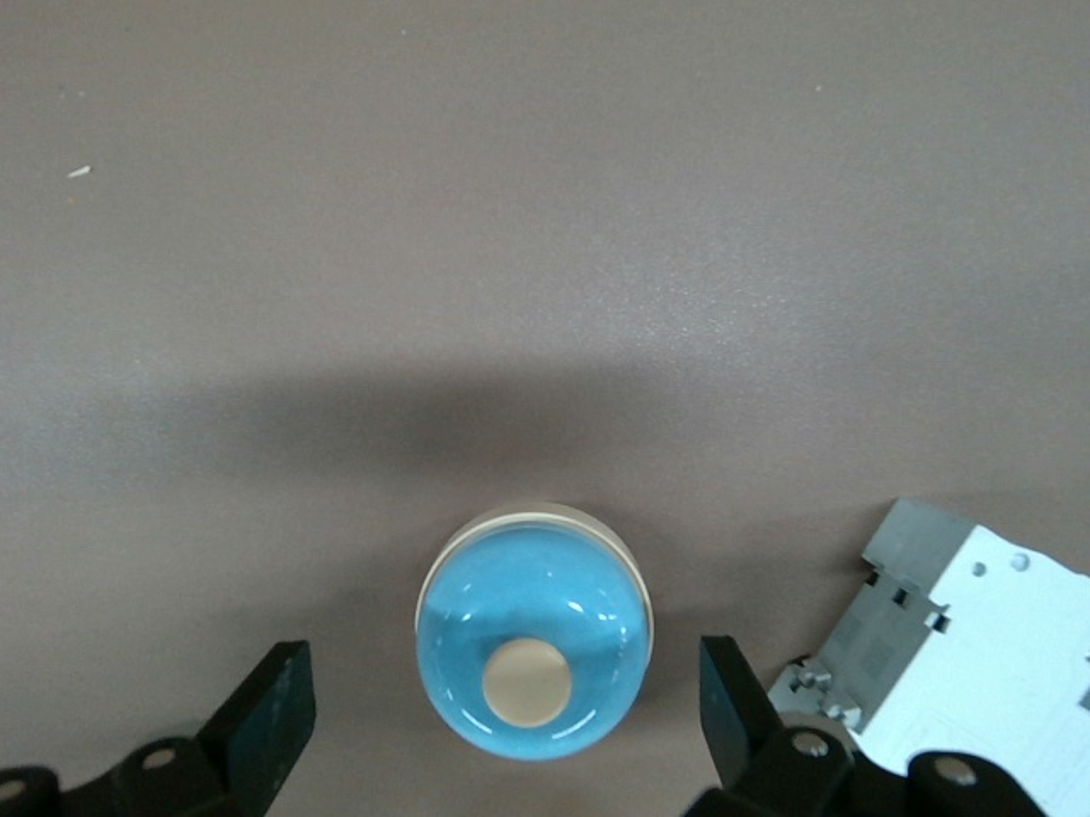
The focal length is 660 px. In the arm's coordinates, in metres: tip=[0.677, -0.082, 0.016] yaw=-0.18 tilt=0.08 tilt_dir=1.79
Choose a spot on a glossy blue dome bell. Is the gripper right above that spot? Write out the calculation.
Glossy blue dome bell: at (533, 661)
Going straight down, the gripper lands at: (505, 650)
Error right in the picture: about 0.008 m
Error up in the picture: about 0.005 m
Picture right, in the arm's axes = (cos(yaw), sin(yaw)) = (cos(-0.18), sin(-0.18)) = (0.984, -0.179)
Picture up, in the arm's axes = (-sin(yaw), cos(yaw)) = (0.179, 0.984)
Move = error right * picture right + error up * picture up = 0.008 * (0.984, -0.179) + 0.005 * (0.179, 0.984) = (0.009, 0.003) m
New position = tip + move = (0.677, -0.082) + (0.009, 0.003) = (0.686, -0.079) m
Length of the move = sqrt(0.009^2 + 0.003^2) = 0.009 m
Lined up (within 0.02 m)? 0.009 < 0.02, so yes
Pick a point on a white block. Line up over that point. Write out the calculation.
White block: at (963, 622)
Going straight down, the gripper lands at: (505, 650)
Error right in the picture: about 0.106 m
Error up in the picture: about 0.011 m
Picture right, in the arm's axes = (cos(yaw), sin(yaw)) = (cos(-0.18), sin(-0.18)) = (0.984, -0.179)
Picture up, in the arm's axes = (-sin(yaw), cos(yaw)) = (0.179, 0.984)
Move = error right * picture right + error up * picture up = 0.106 * (0.984, -0.179) + 0.011 * (0.179, 0.984) = (0.106, -0.008) m
New position = tip + move = (0.677, -0.082) + (0.106, -0.008) = (0.783, -0.090) m
Length of the move = sqrt(0.106^2 + (-0.008)^2) = 0.106 m
Already lined up (within 0.02 m)? 0.106 >= 0.02, so no
